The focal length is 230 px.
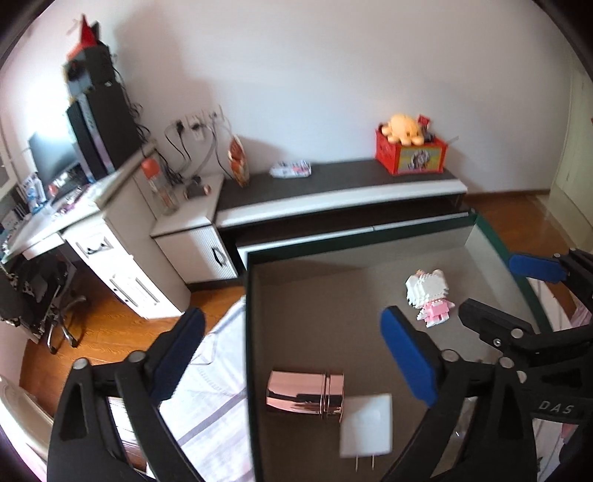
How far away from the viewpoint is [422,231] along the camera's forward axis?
0.721 feet

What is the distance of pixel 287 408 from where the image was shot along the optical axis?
0.375 feet

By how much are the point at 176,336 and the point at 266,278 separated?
15.5 centimetres

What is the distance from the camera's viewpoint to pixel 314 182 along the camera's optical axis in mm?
988

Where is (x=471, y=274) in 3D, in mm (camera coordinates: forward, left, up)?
(215, -222, -38)

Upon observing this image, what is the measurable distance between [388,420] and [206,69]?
45.97 inches

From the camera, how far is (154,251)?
33.97 inches

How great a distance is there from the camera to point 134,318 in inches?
41.23

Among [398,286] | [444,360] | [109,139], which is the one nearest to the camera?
[444,360]

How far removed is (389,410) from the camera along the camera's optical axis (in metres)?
0.124

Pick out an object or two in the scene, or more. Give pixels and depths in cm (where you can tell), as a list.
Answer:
- white plug adapter (366, 425): 12.1 cm
- rose-gold metal can (305, 393): 11.9 cm
- green-rimmed box (371, 237): 21.8 cm
- white desk (93, 223)
- red toy crate (410, 154): 89.7 cm

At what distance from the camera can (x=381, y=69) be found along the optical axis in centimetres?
78.8

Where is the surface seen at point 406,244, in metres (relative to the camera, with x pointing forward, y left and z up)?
(0.228, -0.125, 0.000)

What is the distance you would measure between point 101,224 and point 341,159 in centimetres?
112.3

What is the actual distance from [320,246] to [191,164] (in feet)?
3.454

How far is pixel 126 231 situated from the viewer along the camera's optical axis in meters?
0.684

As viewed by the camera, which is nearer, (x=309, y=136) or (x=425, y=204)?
(x=425, y=204)

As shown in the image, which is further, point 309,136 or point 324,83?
point 309,136
